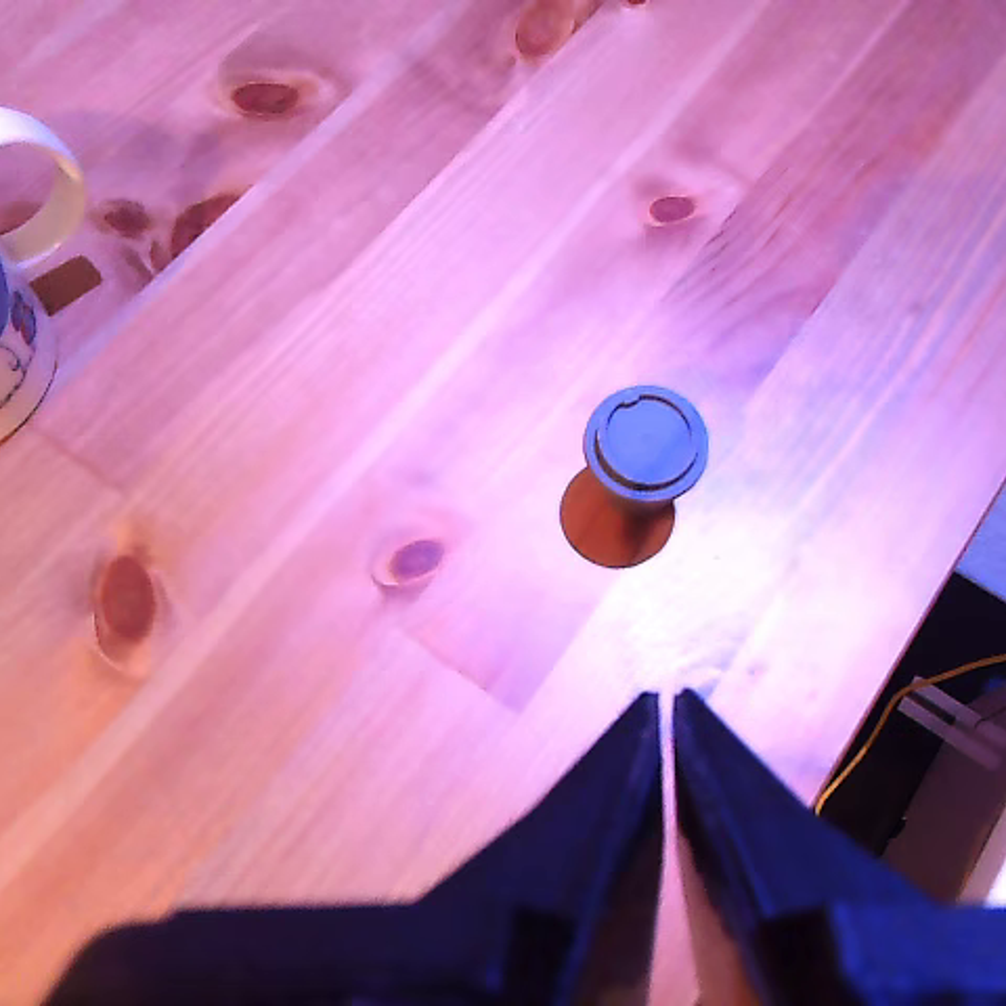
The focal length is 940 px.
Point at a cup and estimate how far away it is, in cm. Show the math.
Location: (3, 340)
Edges: (16, 112), (16, 428)
Span in the image = 428 − 112 = 316 px
True span ≈ 9.3 cm
Depth = focal length × true span ÷ span in the image = 940 × 9.3 ÷ 316 = 27.7 cm
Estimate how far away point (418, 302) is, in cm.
32.4
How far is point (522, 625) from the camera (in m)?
0.291
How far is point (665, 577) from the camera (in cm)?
30.0
